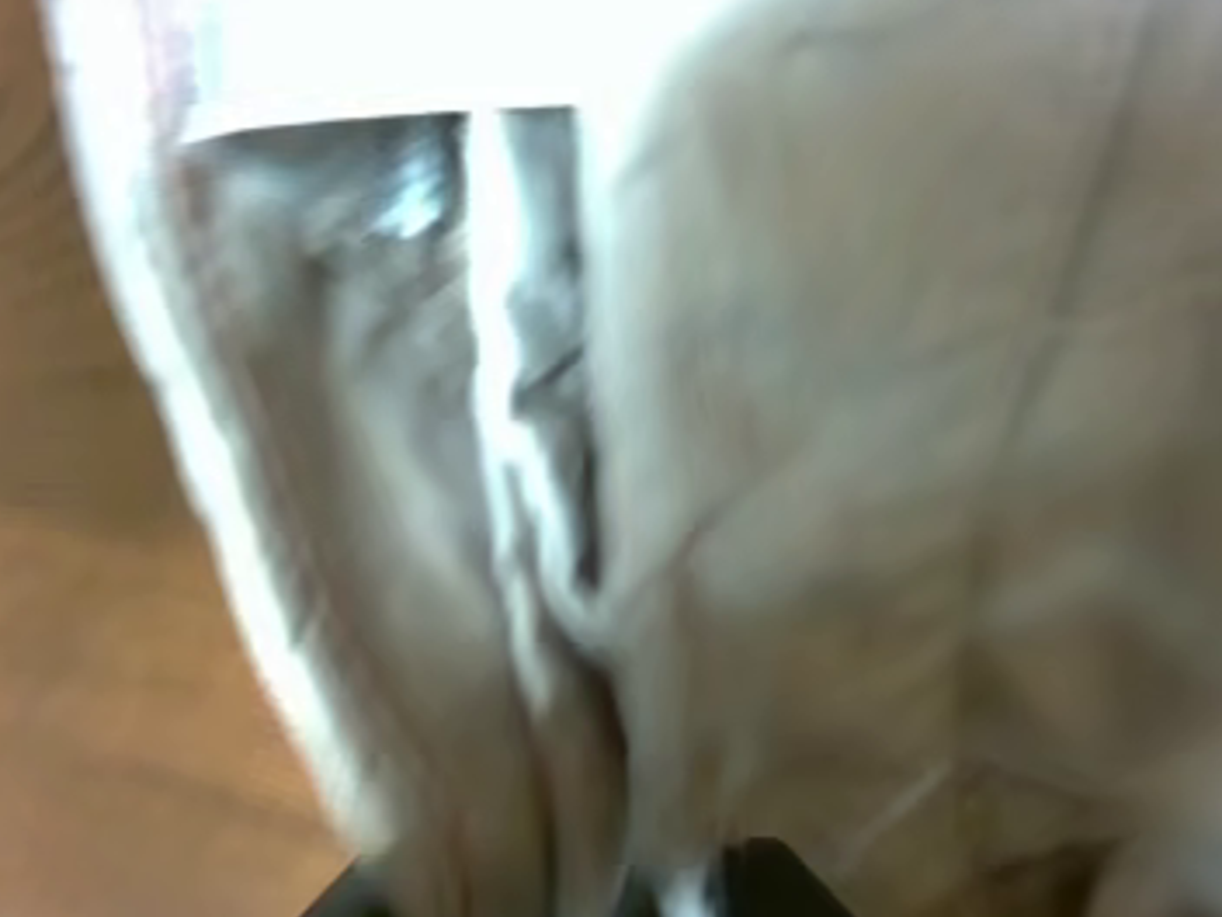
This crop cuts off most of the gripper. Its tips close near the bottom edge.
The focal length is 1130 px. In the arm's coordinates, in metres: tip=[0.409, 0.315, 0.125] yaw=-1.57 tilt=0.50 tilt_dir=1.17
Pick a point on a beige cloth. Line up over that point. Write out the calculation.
Beige cloth: at (942, 453)
Where the gripper would land: (884, 540)
Gap right in the image ≈ 0.008 m
Gap up in the image ≈ 0.016 m
Image right, in the arm's axes = (cos(yaw), sin(yaw)) = (cos(-1.57), sin(-1.57)) = (0.001, -1.000)
Image up, in the arm's axes = (-sin(yaw), cos(yaw)) = (1.000, 0.001)
Move = gap right * image right + gap up * image up = 0.008 * (0.001, -1.000) + 0.016 * (1.000, 0.001) = (0.016, -0.008) m
Goal = tip + move = (0.409, 0.315) + (0.016, -0.008) = (0.425, 0.307) m
Distance to move = sqrt(0.016^2 + (-0.008)^2) = 0.018 m
Already lined up (within 0.02 m)? 0.018 < 0.02, so yes
